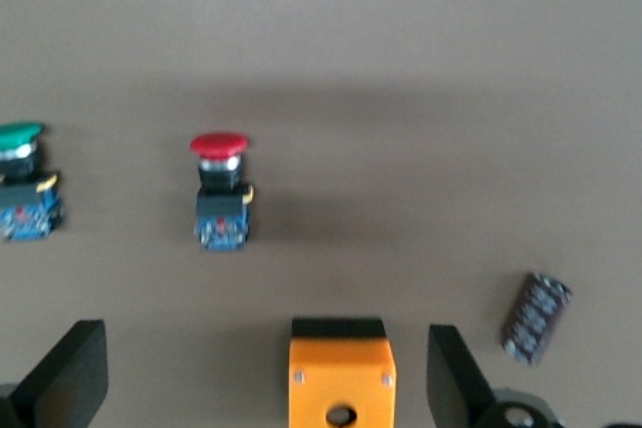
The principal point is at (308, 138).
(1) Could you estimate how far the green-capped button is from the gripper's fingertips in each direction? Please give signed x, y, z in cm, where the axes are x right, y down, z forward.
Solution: (-18.9, -6.1, 19.4)
